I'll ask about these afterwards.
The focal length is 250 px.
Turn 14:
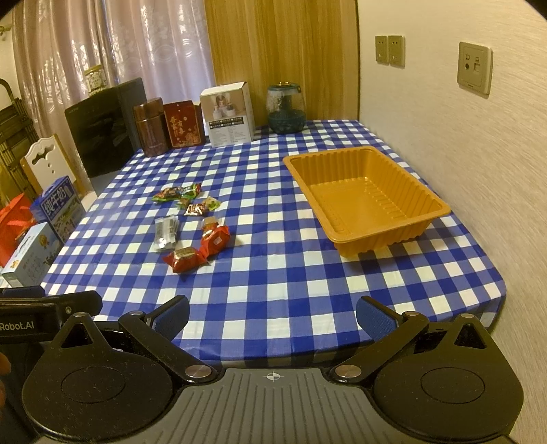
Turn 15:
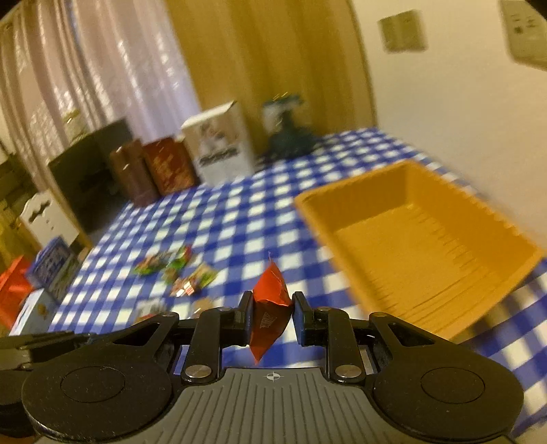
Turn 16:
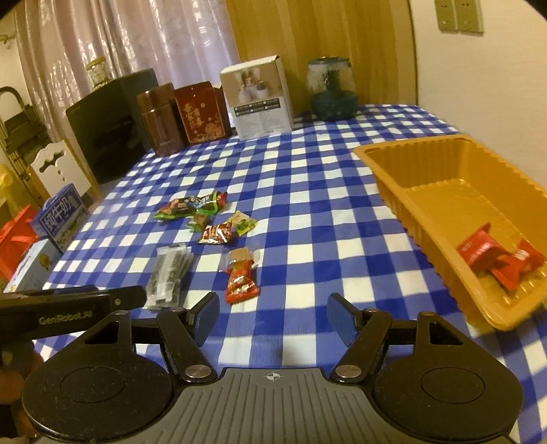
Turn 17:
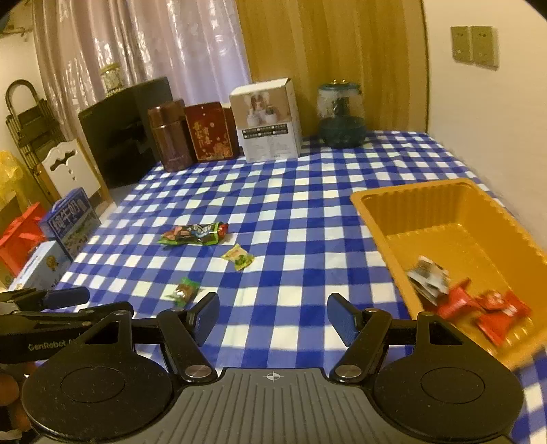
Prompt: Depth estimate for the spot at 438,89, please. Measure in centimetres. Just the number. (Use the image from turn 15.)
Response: 34.3

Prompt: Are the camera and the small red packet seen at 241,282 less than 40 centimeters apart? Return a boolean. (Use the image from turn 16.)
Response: True

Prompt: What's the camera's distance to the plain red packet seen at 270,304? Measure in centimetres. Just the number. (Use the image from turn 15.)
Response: 12.0

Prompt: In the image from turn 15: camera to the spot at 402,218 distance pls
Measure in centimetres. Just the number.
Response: 34.8

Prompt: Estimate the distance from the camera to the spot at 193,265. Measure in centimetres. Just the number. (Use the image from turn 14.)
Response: 37.5

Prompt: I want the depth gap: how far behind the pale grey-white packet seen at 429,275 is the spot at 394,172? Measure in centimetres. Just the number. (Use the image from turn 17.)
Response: 25.5

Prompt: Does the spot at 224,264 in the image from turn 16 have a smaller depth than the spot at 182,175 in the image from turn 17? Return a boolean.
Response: True

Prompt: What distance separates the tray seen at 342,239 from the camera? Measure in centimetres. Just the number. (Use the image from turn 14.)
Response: 30.2

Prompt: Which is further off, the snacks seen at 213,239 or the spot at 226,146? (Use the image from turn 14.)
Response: spot at 226,146

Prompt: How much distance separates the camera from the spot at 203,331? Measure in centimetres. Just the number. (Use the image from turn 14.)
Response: 29.6

